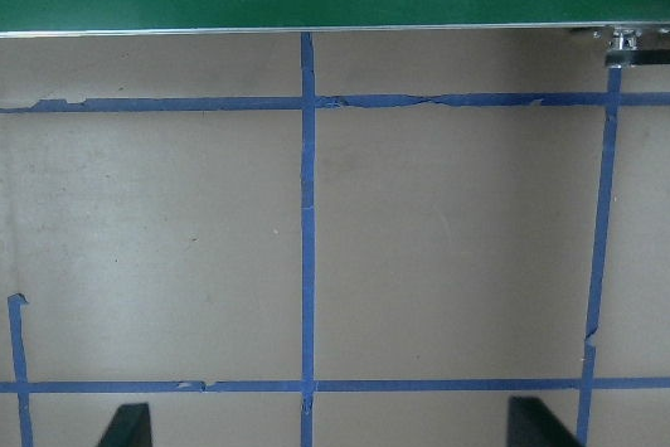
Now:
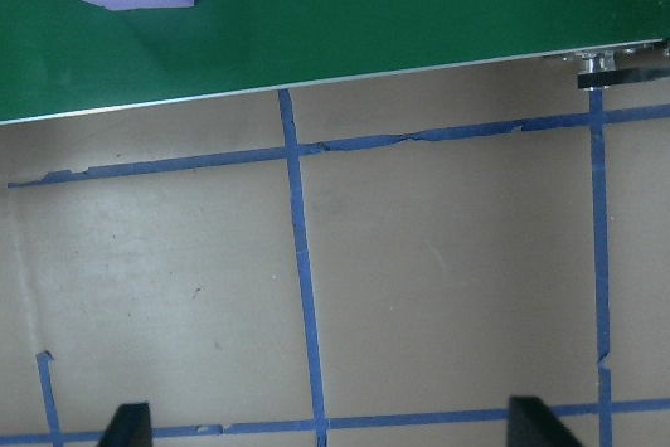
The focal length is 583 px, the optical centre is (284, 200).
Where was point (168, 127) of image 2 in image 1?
[179, 63]
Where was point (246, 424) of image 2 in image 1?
[230, 383]
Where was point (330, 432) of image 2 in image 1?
[317, 394]
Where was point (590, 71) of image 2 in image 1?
[619, 48]
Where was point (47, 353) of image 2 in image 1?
[20, 295]
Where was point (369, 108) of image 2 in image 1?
[393, 65]
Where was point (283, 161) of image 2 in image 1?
[299, 112]
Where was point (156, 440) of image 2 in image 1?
[133, 394]
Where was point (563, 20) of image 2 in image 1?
out of view
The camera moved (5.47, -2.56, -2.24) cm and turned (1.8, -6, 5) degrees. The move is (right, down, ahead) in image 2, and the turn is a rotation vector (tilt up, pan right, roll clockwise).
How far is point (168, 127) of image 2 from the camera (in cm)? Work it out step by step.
Same point in image 1: (179, 63)
Lens distortion: small
Without the rotation = (179, 63) rotated by (-1.8, 6, -5) degrees = (231, 91)
Disparity in x = 231 − 168 = 63 px
Pixels from centre = 231 − 284 = -53 px
Depth = (focal length × move right − pixels from centre × move ahead) ÷ disparity = (583 × 5.47 − (-53) × (-2.24)) ÷ 63 = (3189.01 − 118.72) ÷ 63 = 3070.29 ÷ 63 = 48.7 cm
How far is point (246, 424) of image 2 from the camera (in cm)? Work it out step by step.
Same point in image 1: (230, 383)
Lens distortion: small
Without the rotation = (230, 383) rotated by (-1.8, 6, -5) degrees = (308, 404)
Disparity in x = 308 − 246 = 62 px
Pixels from centre = 308 − 284 = 24 px
Depth = (focal length × move right − pixels from centre × move ahead) ÷ disparity = (583 × 5.47 − 24 × (-2.24)) ÷ 62 = (3189.01 − (-53.76)) ÷ 62 = 3242.77 ÷ 62 = 52.3 cm
